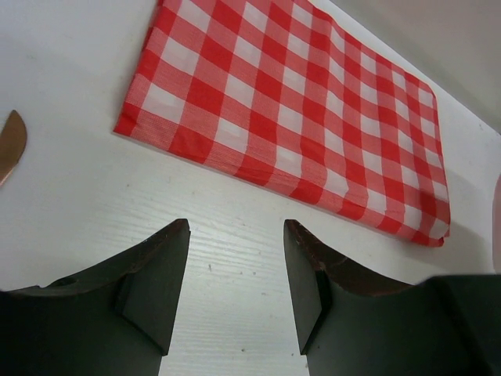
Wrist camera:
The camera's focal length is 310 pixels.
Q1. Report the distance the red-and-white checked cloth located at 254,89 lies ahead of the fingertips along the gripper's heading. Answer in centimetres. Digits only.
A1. 20.2

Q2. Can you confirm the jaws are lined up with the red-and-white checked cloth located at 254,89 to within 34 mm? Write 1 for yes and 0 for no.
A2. 0

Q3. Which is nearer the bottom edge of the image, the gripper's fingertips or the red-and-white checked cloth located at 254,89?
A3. the gripper's fingertips

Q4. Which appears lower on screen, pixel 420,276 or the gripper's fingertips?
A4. pixel 420,276

